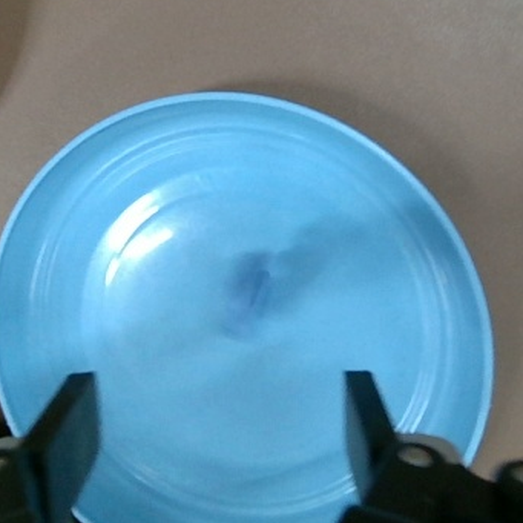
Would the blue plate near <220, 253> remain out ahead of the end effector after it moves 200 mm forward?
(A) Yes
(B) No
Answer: (B)
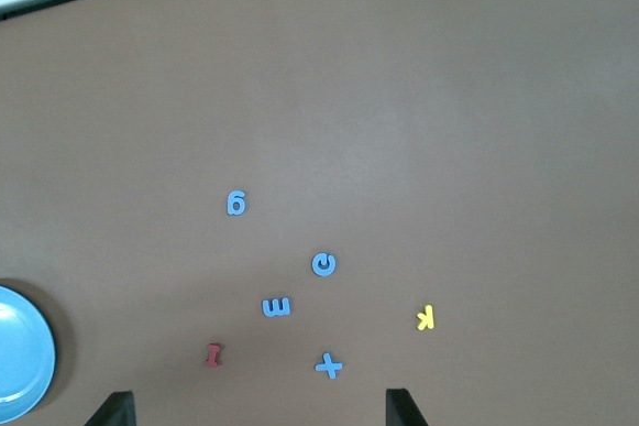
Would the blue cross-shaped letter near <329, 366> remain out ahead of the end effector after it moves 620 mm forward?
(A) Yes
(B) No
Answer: (B)
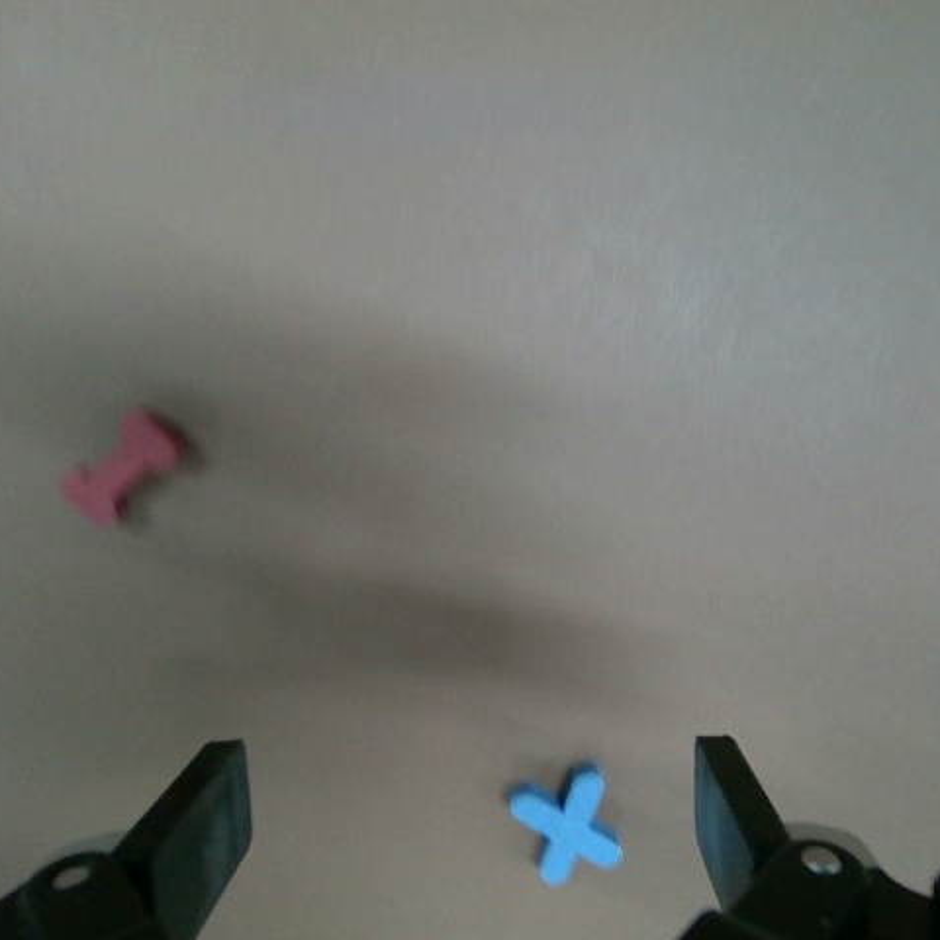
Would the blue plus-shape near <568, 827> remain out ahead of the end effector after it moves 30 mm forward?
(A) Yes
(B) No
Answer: (A)
